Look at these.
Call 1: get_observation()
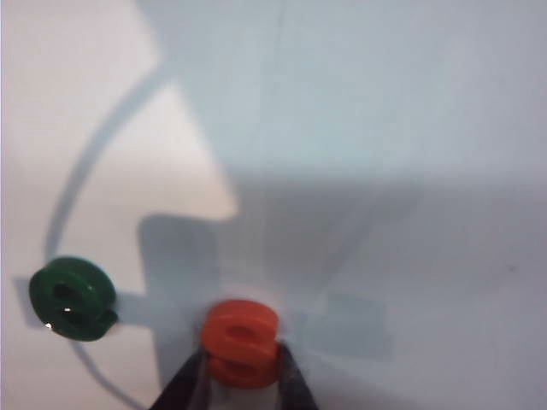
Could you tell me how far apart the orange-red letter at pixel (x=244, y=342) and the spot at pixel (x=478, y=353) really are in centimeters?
5.5 cm
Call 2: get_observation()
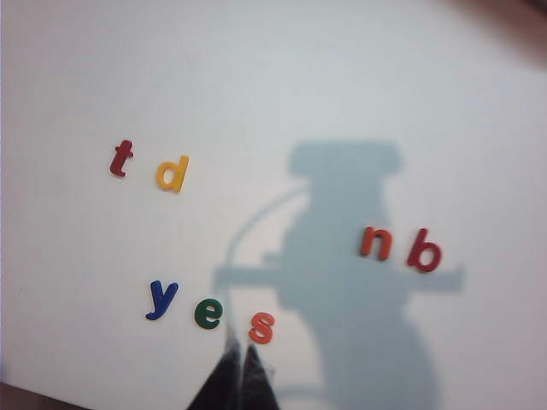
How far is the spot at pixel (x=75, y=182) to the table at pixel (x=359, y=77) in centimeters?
26.3 cm
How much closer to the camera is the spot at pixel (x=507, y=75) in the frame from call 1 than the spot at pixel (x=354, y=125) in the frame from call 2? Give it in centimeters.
25.8 cm
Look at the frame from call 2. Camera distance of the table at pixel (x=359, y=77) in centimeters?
32.7 cm
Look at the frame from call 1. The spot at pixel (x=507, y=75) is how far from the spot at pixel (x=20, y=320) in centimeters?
13.9 cm
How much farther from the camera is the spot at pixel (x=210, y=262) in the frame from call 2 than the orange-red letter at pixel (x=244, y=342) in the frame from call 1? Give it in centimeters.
23.9 cm
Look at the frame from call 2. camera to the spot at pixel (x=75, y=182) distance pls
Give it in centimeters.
34.7 cm
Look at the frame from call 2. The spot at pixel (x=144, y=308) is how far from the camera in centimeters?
33.4 cm
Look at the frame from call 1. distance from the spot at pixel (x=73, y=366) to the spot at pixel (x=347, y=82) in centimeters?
11.6 cm
